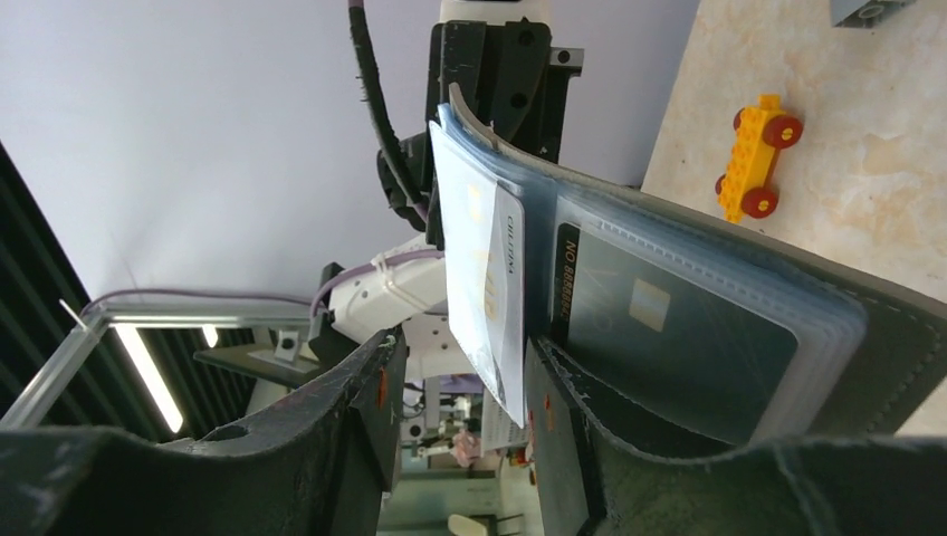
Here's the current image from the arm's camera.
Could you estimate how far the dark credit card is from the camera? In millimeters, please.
101 mm.
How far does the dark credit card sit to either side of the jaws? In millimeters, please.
49 mm to the right.
